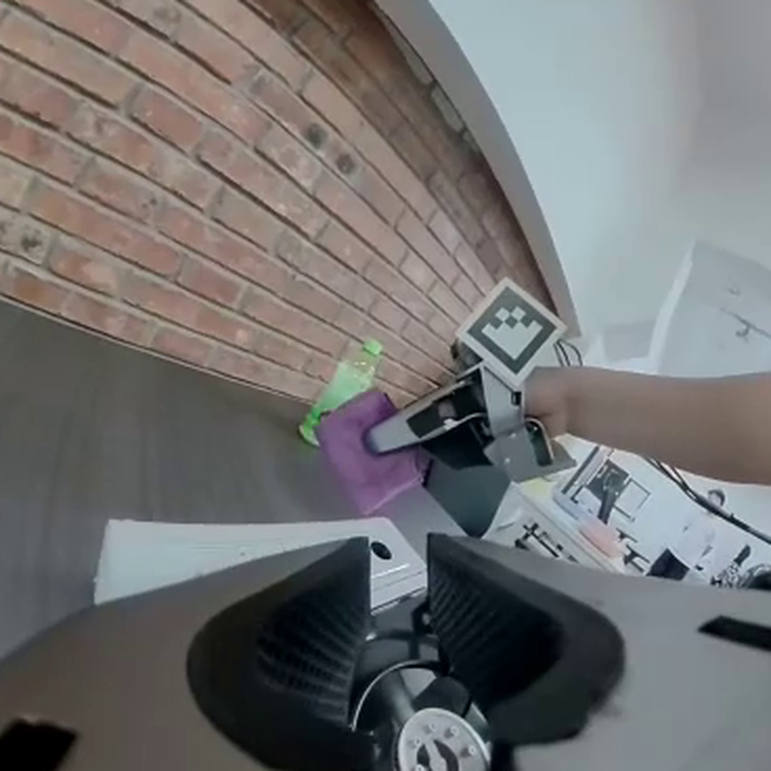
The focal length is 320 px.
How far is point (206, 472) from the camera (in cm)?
33.0
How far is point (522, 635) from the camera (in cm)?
5.7
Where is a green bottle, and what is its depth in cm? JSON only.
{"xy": [353, 378], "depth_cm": 53.6}
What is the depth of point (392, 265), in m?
0.657
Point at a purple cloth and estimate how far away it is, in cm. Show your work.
Position in the image: (376, 478)
Endpoints: (343, 407), (397, 492)
Span in pixels = sqrt((397 - 343)^2 + (492 - 407)^2) = 101 px
Physical span: about 9.5 cm
Depth = focal length * physical span / span in pixels = 320 * 9.5 / 101 = 30.1 cm
